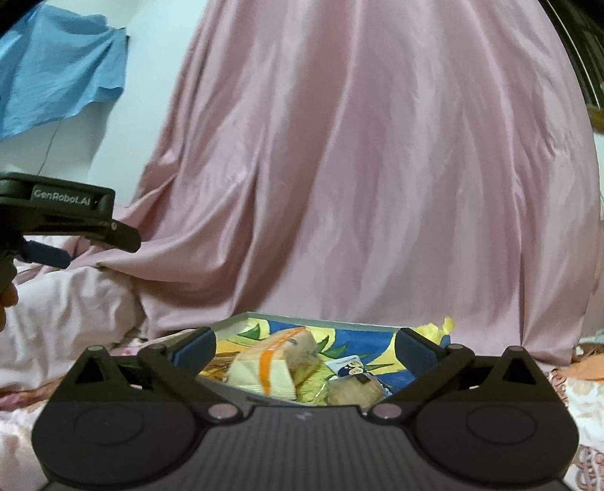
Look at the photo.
Find the depth of pixel x=139, y=151. (Unit: inches)
Answer:
approximately 36.6 inches
Which is further off, pixel x=439, y=471 or pixel x=179, y=140?
Answer:
pixel x=179, y=140
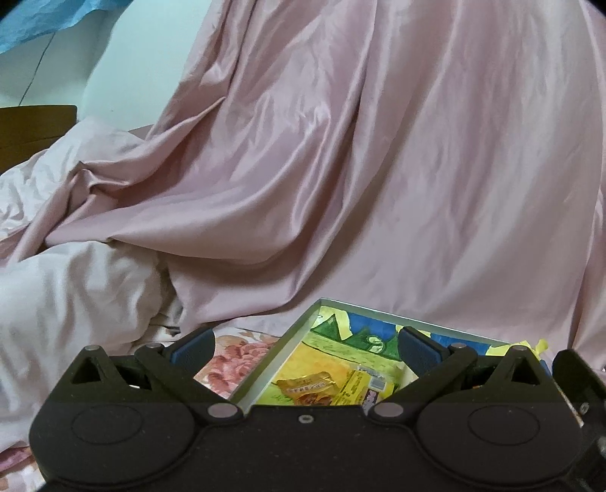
Find the depth of pixel x=149, y=173. (Unit: inches)
Answer:
approximately 15.7 inches
Which is further off, pixel x=147, y=354 or pixel x=469, y=77?
Answer:
pixel x=469, y=77
